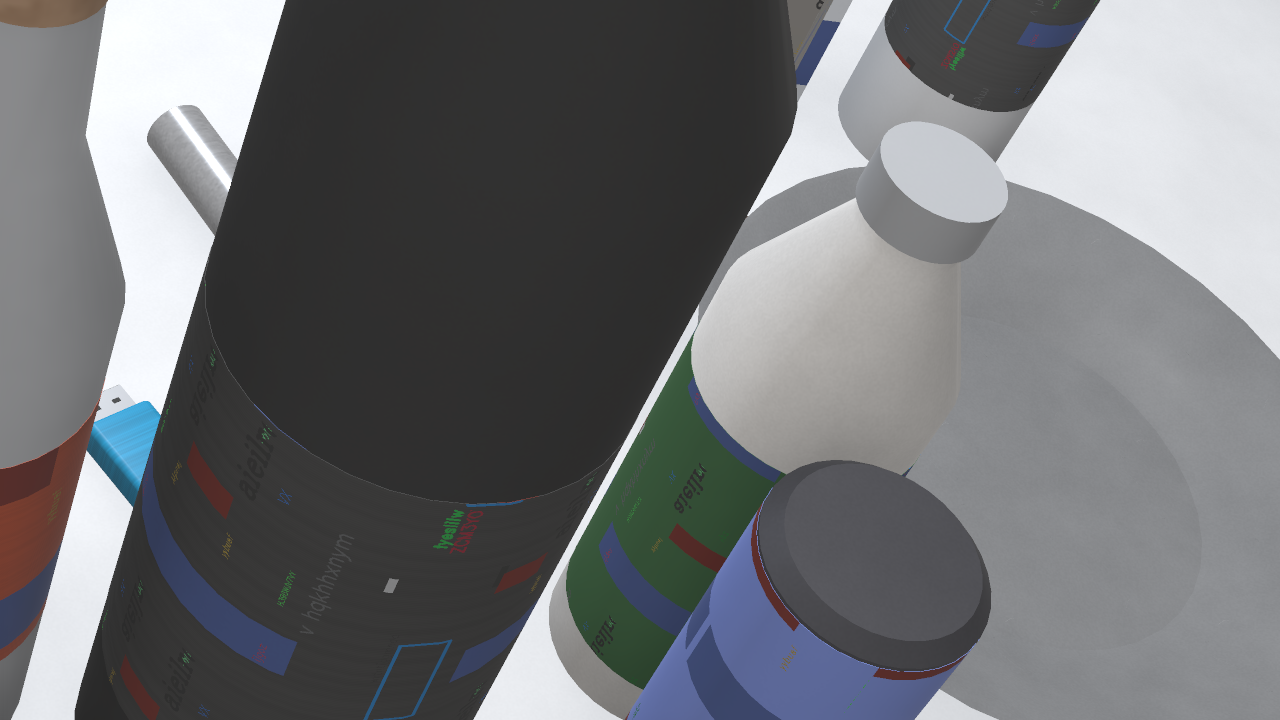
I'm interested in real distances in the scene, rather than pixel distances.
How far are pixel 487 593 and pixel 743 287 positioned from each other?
0.351 ft

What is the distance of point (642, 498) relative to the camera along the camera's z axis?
52.9cm

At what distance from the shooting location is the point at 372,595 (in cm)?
41.3

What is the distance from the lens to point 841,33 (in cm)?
80.5

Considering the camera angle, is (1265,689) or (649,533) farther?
(1265,689)

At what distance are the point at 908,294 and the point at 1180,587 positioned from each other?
23.9 cm

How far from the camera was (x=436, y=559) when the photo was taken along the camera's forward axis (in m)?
0.407

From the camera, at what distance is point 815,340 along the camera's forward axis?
47.8cm

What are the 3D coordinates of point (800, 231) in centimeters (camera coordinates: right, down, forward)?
(3.6, -2.9, 49.0)

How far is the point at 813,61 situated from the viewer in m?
0.737

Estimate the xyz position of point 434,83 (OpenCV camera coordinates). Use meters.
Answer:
(-0.032, -0.042, 0.334)

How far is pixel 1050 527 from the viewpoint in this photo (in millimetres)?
666

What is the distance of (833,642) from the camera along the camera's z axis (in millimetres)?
437

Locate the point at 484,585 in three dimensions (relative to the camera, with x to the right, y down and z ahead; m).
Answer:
(-0.030, 0.043, 0.420)

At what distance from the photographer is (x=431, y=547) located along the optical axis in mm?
403

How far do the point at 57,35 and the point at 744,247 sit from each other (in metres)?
0.343

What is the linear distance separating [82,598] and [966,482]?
0.889 ft

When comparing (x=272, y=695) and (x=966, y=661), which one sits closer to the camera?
(x=272, y=695)

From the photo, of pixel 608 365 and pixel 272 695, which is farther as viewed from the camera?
pixel 272 695

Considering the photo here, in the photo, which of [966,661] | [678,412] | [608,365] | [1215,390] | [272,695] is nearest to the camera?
[608,365]

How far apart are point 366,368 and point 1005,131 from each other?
0.422 meters

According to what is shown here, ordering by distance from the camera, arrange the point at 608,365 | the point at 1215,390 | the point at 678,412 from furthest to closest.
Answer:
1. the point at 1215,390
2. the point at 678,412
3. the point at 608,365

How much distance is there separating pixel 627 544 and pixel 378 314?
0.616 ft
